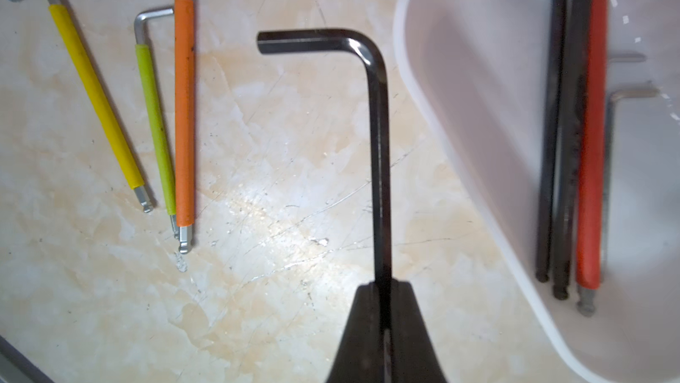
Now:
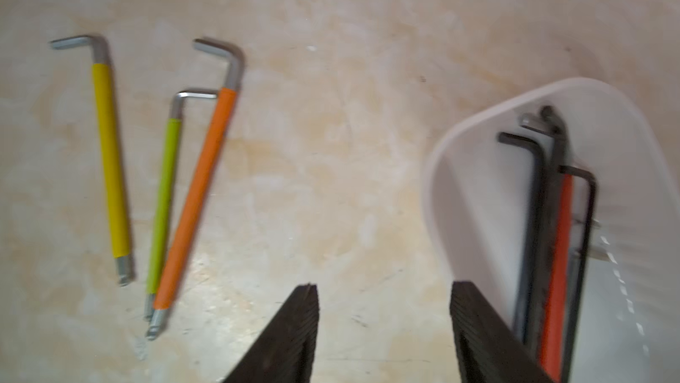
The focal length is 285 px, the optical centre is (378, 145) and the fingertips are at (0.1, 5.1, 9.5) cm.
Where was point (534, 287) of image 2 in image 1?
[558, 151]
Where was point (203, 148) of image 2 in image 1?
[176, 69]
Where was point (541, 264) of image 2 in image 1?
[567, 121]
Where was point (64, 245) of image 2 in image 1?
[91, 186]
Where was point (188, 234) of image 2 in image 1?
[188, 156]
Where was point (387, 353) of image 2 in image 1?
[405, 237]
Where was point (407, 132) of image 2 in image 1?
out of view
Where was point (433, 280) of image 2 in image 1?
[442, 158]
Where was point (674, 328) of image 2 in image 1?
out of view
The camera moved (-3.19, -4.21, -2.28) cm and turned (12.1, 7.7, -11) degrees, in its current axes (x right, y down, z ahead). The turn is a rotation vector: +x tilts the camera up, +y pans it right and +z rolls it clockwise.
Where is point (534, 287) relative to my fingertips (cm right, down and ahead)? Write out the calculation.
Same point in image 1: (558, 151)
Lens distortion: small, but non-square pixels can throw off triangulation
Depth ≈ 22.5 cm
Right of the camera ≈ 12.3 cm
Down from the camera ≈ 10.4 cm
Offset = (right, down, depth) − fingertips = (12.3, 10.4, 22.5) − (0.1, 5.1, 9.5) = (12.2, 5.3, 13.0) cm
Between the fingers? no
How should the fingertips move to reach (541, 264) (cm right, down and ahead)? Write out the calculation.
Same point in image 1: (567, 121)
Lens distortion: small, but non-square pixels can throw off triangulation
Depth ≈ 22.6 cm
Right of the camera ≈ 12.9 cm
Down from the camera ≈ 8.8 cm
Offset = (right, down, depth) − fingertips = (12.9, 8.8, 22.6) − (0.1, 5.1, 9.5) = (12.8, 3.7, 13.1) cm
Between the fingers? no
